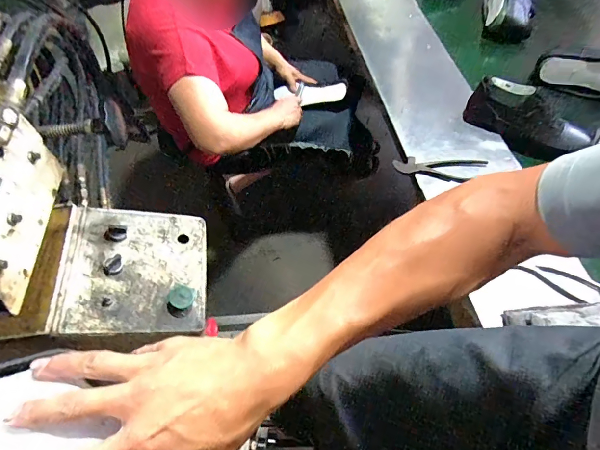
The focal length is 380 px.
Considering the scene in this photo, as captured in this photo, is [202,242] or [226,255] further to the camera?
[226,255]

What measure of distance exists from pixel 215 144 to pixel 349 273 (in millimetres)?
670

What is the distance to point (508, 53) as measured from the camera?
1258 mm

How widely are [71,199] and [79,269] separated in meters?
0.194

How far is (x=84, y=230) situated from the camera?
66.4 centimetres

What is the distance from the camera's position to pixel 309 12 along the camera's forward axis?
216.4cm

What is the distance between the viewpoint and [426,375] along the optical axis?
0.520 m

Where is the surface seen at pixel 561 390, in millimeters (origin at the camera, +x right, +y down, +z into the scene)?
(319, 201, 456)

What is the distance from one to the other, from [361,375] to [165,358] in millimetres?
335

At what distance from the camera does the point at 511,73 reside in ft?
4.377

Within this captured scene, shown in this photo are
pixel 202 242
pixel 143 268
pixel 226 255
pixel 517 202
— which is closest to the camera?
pixel 517 202

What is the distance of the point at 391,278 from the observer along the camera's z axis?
0.285 m

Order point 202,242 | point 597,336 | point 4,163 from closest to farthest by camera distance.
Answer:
point 4,163, point 597,336, point 202,242

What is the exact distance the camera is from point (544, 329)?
51.5cm

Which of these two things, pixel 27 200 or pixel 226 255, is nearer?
pixel 27 200

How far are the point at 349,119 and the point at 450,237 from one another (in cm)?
95.3

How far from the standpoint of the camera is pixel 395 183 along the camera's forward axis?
1.276 meters

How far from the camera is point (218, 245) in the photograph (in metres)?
1.509

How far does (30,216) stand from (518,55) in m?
1.432

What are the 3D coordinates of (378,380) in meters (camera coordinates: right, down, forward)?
(0.113, 0.222, 0.537)

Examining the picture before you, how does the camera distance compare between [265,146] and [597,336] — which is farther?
[265,146]

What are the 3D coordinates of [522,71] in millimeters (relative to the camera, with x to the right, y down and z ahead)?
(779, -537, 1325)

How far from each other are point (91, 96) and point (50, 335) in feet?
1.515
